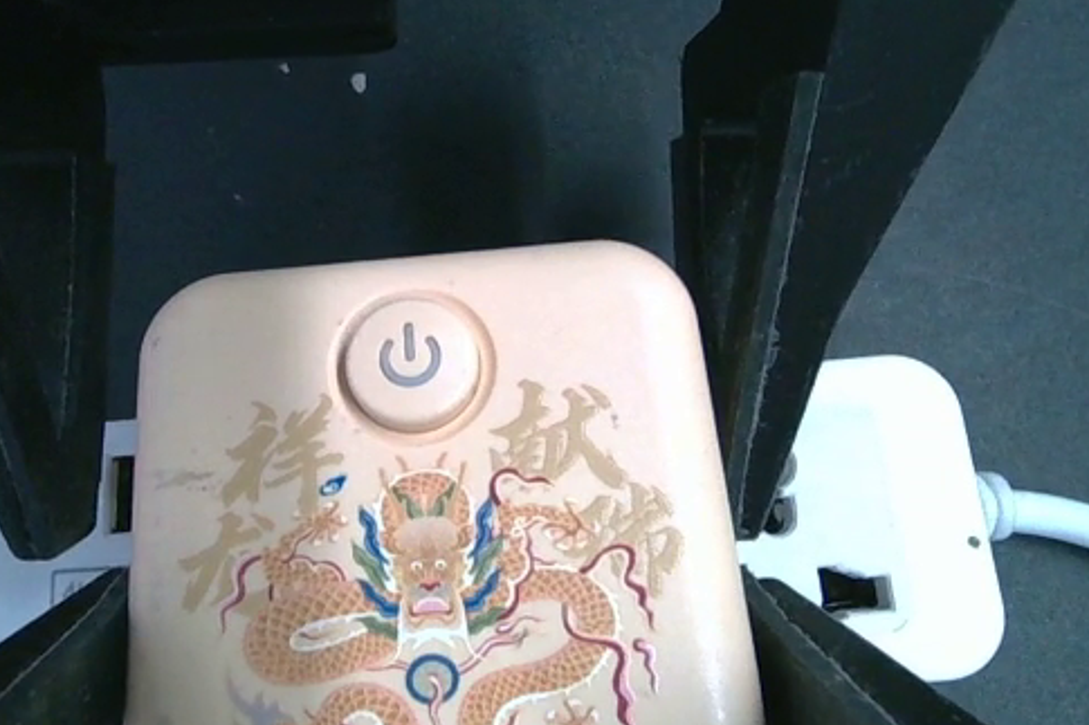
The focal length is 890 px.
Prompt: If both were the same real size, which would look smaller in the photo: the white power strip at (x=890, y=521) or the power button at (x=409, y=358)?
A: the white power strip B: the power button
Response: A

Prompt: With a horizontal ruler's zero at the left edge of the photo, which has the larger reading, the power button at (x=409, y=358) or the white power strip?
A: the white power strip B: the power button
Response: A

Prompt: If the white power strip were in the middle of the frame, which direction, left or right, would the camera turn to put the power button at (x=409, y=358) there instead?
A: left B: right
Response: A

Prompt: If they were matching objects, which would take up fewer pixels in this wrist-camera shot, the power button at (x=409, y=358) or the white power strip?
A: the power button B: the white power strip
Response: B

